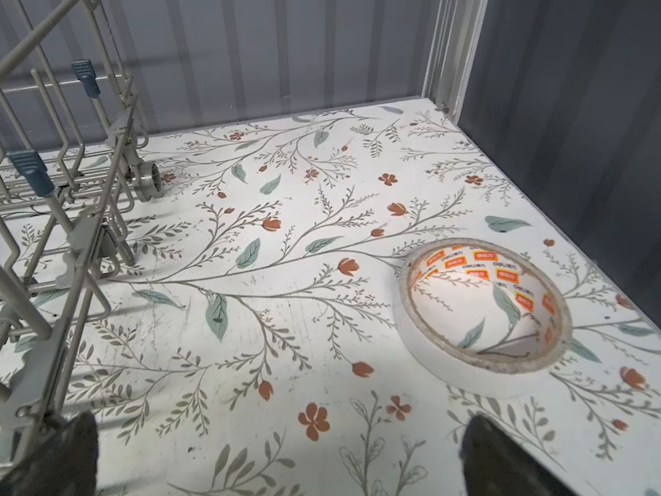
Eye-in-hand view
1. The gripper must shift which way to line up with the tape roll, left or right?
Right.
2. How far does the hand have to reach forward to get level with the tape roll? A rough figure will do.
118mm.
